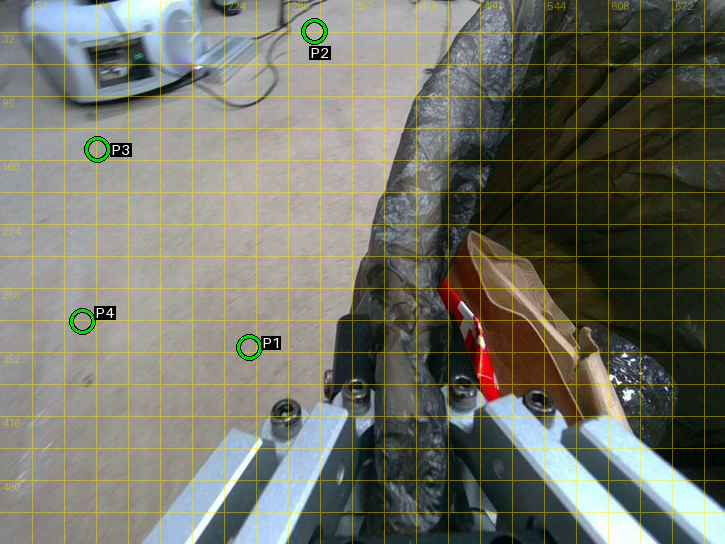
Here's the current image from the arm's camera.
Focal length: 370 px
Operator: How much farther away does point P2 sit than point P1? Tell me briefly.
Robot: Estimated 90.5 cm.
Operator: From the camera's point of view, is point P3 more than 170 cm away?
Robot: no
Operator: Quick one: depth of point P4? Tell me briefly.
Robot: That's 74.4 cm.
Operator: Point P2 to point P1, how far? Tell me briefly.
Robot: They're about 127.9 cm apart.
